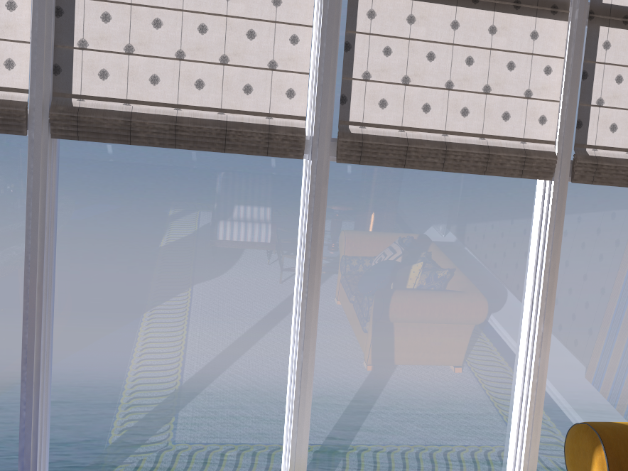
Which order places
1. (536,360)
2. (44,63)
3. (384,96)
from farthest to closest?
(536,360), (384,96), (44,63)

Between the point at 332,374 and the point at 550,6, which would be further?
the point at 332,374

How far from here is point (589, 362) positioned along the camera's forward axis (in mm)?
25914

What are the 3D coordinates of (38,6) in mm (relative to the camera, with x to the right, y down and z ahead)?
(-1422, -1181, 3312)

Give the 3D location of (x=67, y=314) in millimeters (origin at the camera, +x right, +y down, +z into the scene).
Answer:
(-8927, 2866, 22939)

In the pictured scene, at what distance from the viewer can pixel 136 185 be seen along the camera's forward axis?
82.4 ft

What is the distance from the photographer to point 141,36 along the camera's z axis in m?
3.42

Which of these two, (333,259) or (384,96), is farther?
(333,259)

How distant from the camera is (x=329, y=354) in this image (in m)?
25.3

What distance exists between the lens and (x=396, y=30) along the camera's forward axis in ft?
11.9

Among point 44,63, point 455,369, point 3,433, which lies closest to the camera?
point 44,63

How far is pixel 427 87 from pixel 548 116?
2.60ft

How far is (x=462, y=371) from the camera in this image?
25.9m

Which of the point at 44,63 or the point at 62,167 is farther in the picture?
the point at 62,167

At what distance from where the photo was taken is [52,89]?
11.1 ft

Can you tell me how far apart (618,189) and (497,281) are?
6648 mm

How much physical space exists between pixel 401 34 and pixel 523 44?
2.48 ft

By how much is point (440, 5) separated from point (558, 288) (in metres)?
25.0

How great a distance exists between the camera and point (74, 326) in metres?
23.0

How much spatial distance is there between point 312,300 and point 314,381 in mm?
22119

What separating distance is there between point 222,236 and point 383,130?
72.4ft

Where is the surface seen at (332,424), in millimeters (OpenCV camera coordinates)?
(760, 7586, 25054)

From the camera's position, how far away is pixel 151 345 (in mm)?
23705
